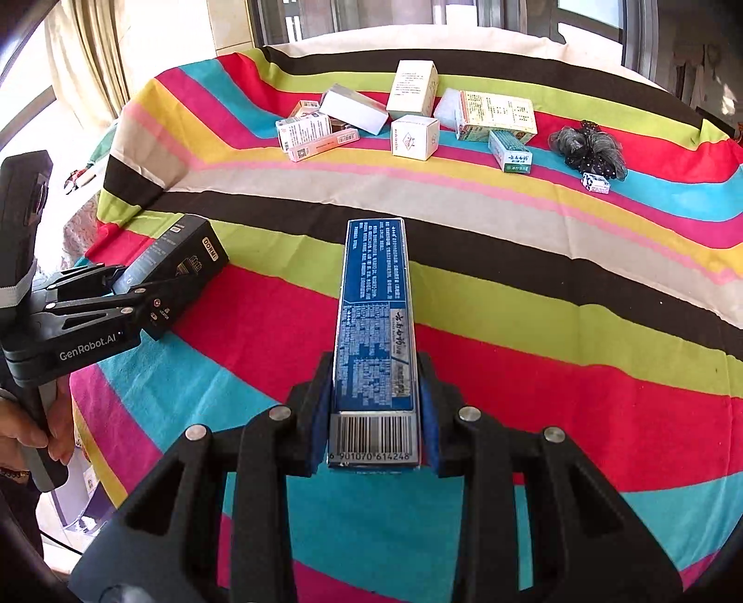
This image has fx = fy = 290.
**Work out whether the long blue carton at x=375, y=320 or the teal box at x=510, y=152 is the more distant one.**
That's the teal box.

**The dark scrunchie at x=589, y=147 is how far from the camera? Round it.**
Somewhere near 24 cm.

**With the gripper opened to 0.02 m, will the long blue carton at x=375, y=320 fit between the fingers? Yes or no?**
No.

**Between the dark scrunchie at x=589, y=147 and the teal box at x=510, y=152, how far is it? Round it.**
About 12 cm.

